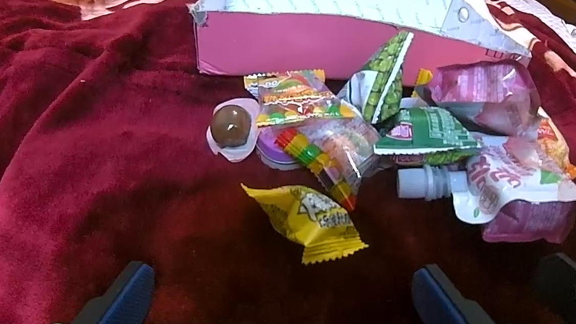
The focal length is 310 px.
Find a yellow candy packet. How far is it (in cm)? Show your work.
Pixel: (316, 223)
Edge pixels: (280, 234), (327, 197)
Size in the image = √((327 - 280)² + (234 - 197)²) = 60 px
Real size ≈ 2.2 cm
Distance = focal length · real size / size in the image = 310 · 2.2 / 60 = 11.4 cm
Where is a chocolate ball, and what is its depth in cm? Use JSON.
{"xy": [232, 128], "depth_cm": 16.8}
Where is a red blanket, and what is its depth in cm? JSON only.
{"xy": [91, 133], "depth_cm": 15.6}
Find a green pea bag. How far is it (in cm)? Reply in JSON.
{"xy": [384, 77], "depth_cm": 14.9}
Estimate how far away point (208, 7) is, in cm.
23.3
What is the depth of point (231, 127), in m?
0.169
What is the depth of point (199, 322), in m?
0.096
